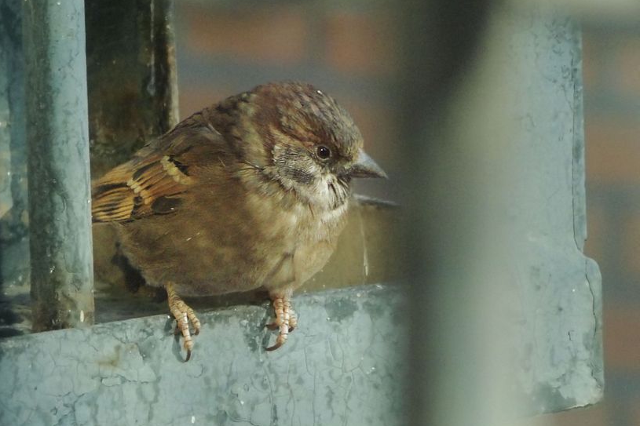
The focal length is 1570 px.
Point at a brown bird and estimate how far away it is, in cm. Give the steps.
Location: (237, 198)
Opposite edges: (131, 260), (358, 130)
Apparent span = sqrt((358 - 131)**2 + (260 - 130)**2) = 262 px
True span ~ 7.8 cm
Distance from the camera = focal length * true span / apparent span = 1570 * 7.8 / 262 = 46.7 cm
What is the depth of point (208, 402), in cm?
33.2
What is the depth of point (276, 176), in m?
0.471
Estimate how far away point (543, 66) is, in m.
0.318
